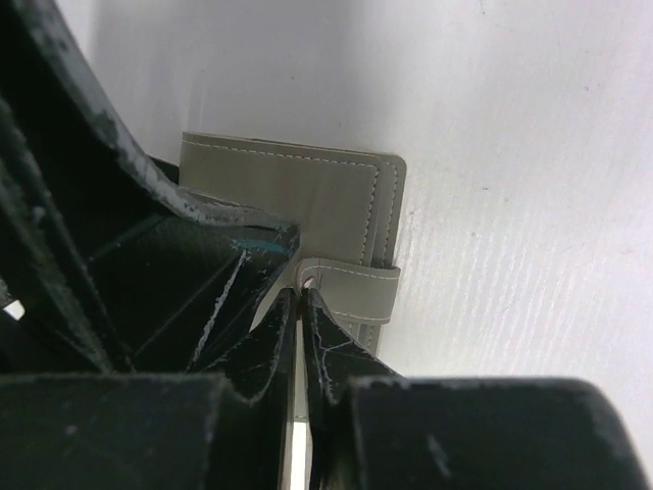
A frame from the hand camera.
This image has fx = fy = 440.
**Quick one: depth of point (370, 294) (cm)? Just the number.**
16.3

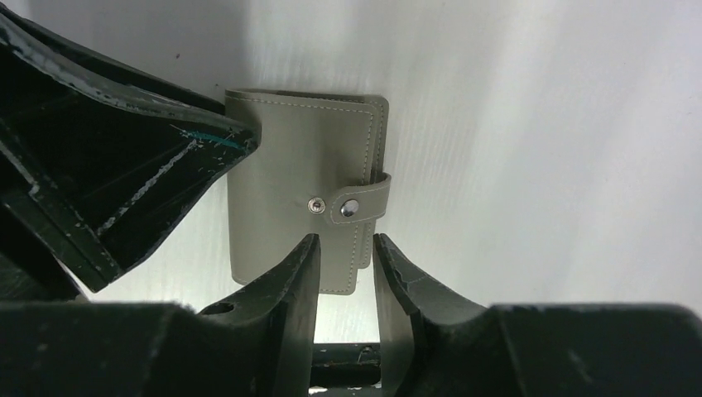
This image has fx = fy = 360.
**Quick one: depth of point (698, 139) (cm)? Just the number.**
24.2

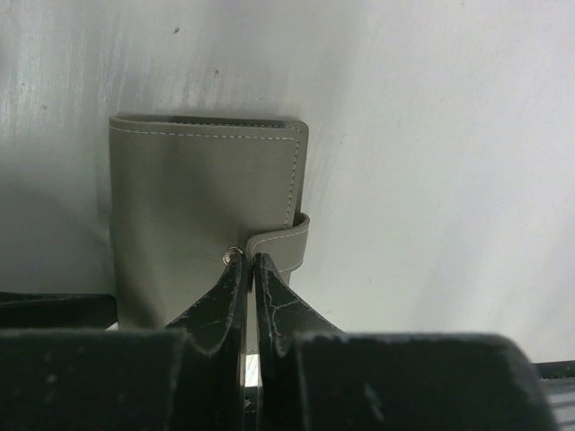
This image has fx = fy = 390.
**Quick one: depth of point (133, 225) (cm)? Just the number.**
14.3

